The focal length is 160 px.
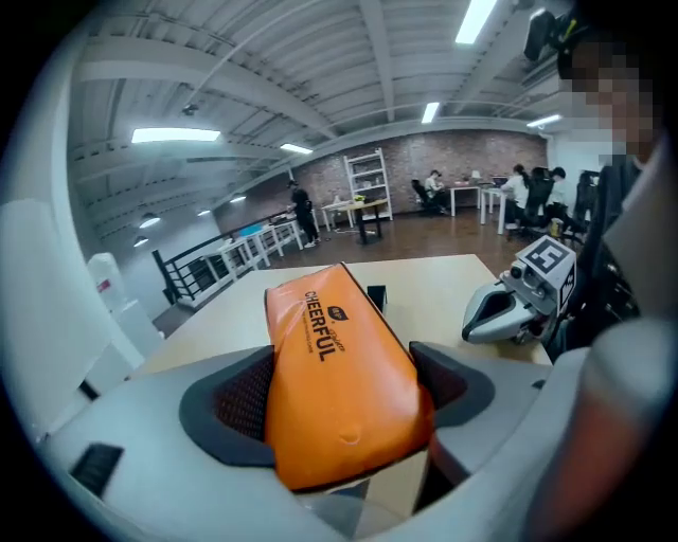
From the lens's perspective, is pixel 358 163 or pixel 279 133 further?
pixel 358 163

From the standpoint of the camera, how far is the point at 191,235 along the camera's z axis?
3633 millimetres

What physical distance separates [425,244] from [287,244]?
3.359 m

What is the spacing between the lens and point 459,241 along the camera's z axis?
2.093m

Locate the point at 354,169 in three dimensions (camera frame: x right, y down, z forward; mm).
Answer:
(399, -2625, 3778)

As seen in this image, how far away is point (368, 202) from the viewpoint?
98.69 inches

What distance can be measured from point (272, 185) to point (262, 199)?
0.545m

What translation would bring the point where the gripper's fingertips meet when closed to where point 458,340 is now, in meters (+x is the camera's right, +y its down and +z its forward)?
(0.194, 0.067, 0.112)

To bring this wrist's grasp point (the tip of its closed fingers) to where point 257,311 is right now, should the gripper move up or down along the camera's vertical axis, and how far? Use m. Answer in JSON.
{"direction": "down", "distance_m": 0.072}

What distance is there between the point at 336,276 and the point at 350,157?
15.214 ft

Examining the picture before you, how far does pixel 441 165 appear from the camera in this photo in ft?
10.367

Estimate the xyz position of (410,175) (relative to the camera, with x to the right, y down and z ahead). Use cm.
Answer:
(179.9, -239.4, 349.2)

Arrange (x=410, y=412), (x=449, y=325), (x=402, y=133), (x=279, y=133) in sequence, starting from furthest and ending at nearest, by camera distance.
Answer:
(x=402, y=133) > (x=279, y=133) > (x=449, y=325) > (x=410, y=412)

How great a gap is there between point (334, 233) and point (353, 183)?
4.547 ft

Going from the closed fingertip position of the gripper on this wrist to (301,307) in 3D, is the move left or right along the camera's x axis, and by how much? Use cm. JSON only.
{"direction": "left", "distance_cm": 3.6}

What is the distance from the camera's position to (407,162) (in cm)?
337.3

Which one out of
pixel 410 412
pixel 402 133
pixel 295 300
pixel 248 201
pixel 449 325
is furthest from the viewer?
pixel 248 201

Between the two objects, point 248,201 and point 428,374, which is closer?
point 428,374

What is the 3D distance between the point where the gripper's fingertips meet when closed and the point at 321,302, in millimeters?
37

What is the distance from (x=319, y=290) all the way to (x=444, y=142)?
16.172ft

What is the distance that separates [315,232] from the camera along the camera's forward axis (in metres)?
3.546

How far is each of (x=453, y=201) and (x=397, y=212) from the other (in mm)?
1443

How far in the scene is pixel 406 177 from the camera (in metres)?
3.550

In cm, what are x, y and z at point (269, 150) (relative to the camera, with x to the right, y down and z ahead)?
(-166.1, -285.6, 312.6)

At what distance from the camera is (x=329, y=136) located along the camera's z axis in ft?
10.153

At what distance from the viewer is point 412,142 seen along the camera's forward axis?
3115 millimetres
